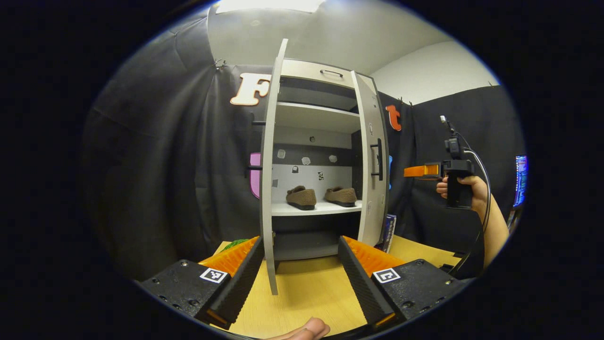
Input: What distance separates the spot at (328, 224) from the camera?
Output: 0.784 metres.
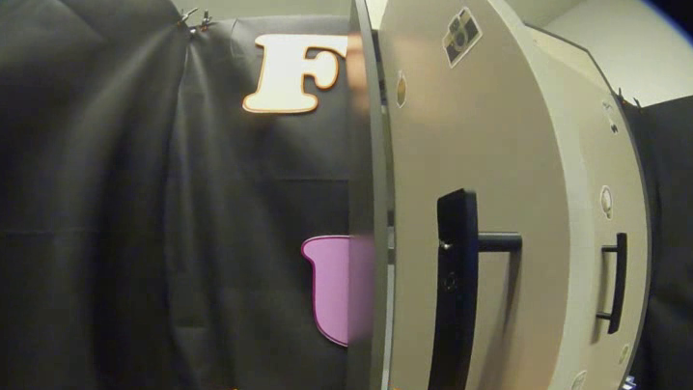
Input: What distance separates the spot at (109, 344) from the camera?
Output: 0.313 metres.
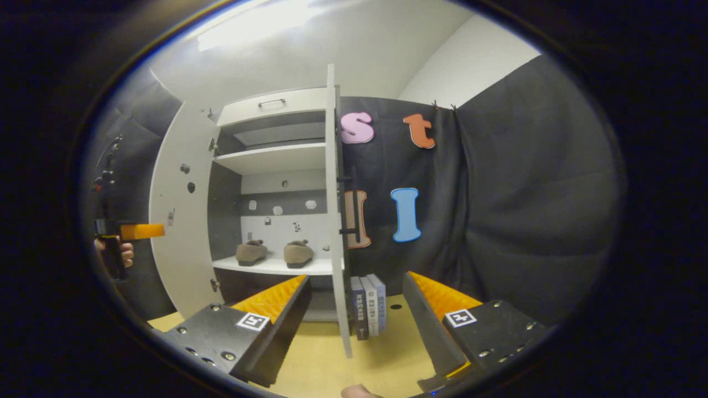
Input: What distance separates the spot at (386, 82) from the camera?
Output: 1.680 metres.
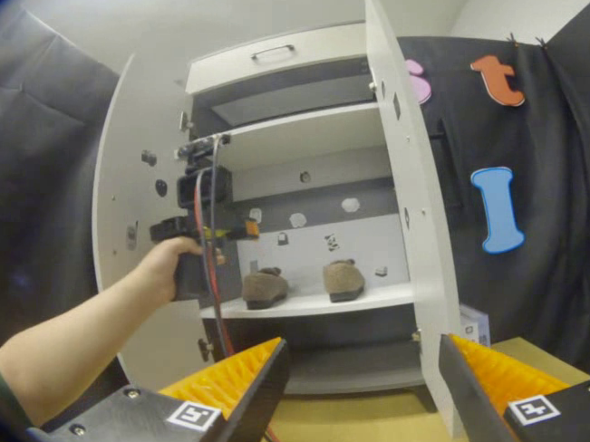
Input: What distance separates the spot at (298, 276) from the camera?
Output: 0.865 metres.
